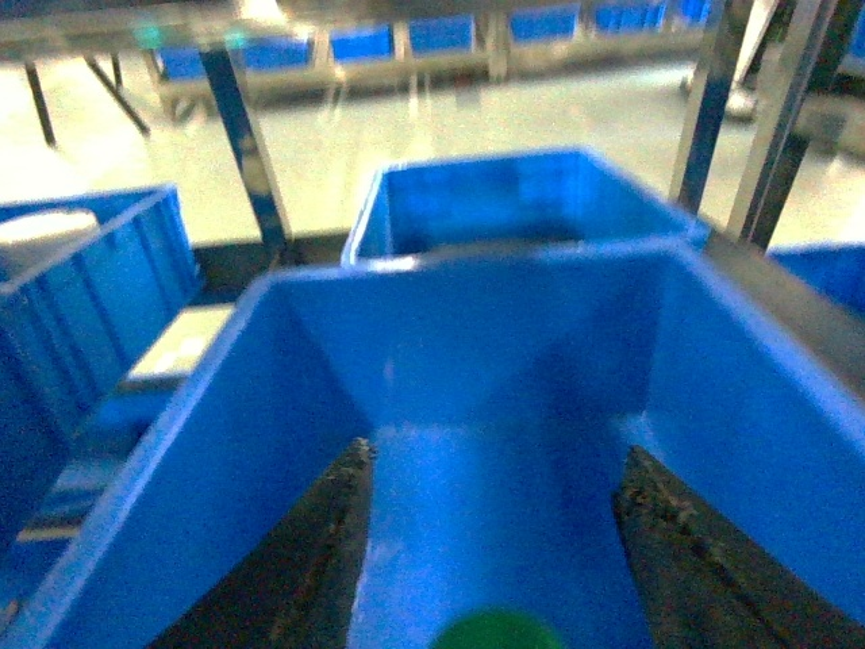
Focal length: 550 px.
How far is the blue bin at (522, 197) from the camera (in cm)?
85.8
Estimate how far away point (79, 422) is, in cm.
56.5
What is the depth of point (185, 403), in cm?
30.6
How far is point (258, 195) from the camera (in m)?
0.821
